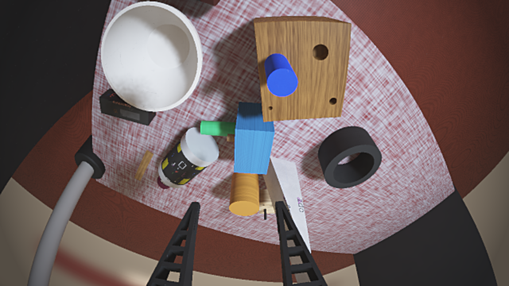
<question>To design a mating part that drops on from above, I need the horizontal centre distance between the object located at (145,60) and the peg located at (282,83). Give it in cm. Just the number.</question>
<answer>13</answer>
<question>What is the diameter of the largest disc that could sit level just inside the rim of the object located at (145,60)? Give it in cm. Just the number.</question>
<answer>11</answer>
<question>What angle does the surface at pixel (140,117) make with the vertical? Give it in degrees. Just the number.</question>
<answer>90</answer>
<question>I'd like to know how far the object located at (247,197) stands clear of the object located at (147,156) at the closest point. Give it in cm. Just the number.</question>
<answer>16</answer>
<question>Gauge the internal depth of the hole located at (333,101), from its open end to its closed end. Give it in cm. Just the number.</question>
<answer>1</answer>
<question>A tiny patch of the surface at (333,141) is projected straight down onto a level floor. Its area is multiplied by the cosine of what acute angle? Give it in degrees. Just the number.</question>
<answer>90</answer>
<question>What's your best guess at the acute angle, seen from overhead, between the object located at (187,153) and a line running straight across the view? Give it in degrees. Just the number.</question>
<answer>44</answer>
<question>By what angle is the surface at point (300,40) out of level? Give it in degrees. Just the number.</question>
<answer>0</answer>
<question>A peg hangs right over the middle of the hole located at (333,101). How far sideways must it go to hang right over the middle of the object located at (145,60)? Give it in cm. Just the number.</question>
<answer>19</answer>
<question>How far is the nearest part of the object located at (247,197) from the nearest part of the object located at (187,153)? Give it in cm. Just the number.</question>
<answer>6</answer>
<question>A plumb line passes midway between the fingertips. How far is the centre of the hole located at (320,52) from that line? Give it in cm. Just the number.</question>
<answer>10</answer>
